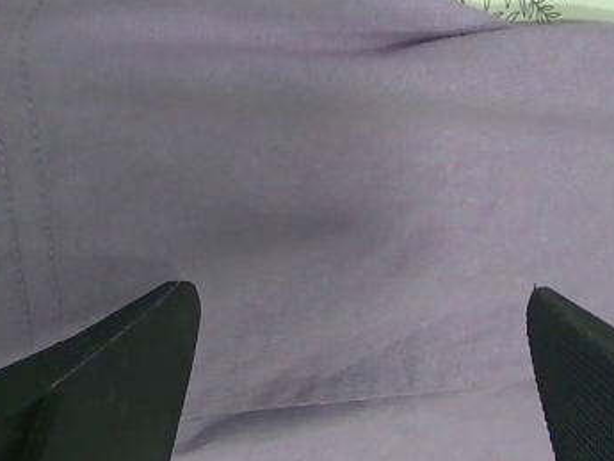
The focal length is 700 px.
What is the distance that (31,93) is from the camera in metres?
0.142

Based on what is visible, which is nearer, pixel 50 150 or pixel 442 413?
pixel 50 150

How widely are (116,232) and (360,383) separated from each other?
8.0cm

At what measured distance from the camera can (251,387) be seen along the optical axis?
185 millimetres

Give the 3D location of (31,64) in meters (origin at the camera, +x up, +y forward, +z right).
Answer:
(0.032, 0.140, -0.054)

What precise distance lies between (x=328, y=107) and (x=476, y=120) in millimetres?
41

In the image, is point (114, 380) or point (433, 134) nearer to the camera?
point (114, 380)

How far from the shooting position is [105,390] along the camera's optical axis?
0.104 metres

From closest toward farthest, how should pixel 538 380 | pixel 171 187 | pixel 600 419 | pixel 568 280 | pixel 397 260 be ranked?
pixel 600 419
pixel 538 380
pixel 171 187
pixel 397 260
pixel 568 280

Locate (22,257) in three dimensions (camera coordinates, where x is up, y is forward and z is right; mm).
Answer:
(-6, 154, -60)

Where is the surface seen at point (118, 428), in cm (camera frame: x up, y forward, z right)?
(-3.0, 10.9, -2.8)

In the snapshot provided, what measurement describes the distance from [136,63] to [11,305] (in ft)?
0.194

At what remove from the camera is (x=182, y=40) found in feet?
0.479

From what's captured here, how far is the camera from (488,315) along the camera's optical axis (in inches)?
8.01

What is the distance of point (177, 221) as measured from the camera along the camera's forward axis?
164 millimetres

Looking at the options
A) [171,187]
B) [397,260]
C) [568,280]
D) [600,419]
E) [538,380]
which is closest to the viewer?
[600,419]

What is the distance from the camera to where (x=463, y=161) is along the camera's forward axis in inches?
7.07

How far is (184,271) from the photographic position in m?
0.169

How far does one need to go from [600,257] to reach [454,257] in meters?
0.054

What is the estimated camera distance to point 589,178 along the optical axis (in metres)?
0.198

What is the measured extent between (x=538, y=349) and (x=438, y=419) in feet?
0.283

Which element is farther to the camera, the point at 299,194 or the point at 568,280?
the point at 568,280
